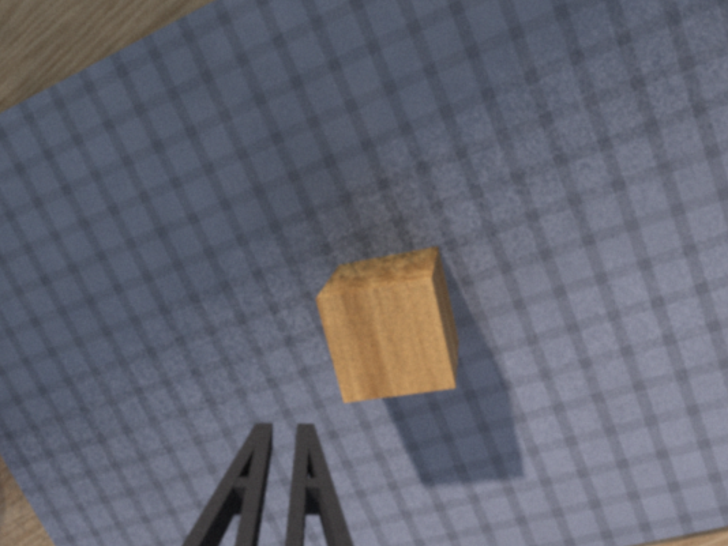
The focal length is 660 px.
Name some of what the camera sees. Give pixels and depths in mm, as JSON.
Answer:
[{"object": "block", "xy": [390, 326], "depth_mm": 242}]

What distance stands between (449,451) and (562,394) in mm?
58

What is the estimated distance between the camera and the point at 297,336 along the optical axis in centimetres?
29.9

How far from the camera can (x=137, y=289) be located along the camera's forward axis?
305mm

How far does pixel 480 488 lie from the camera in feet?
1.007

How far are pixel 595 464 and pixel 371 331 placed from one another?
128mm

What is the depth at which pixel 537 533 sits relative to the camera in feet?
1.015

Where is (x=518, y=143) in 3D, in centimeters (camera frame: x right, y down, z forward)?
(6.0, -5.1, 25.8)

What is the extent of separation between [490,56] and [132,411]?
23.7 centimetres

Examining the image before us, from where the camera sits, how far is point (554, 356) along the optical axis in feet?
0.924

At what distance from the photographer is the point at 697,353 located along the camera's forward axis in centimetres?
27.1

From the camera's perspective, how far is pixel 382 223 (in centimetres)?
27.6

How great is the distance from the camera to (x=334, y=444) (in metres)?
0.313

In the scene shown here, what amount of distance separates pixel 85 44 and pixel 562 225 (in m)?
0.214

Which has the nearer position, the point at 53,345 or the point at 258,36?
the point at 258,36

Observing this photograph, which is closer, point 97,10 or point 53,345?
point 97,10

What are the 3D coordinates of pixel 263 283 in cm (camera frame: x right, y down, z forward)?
(-4.5, 0.5, 29.4)
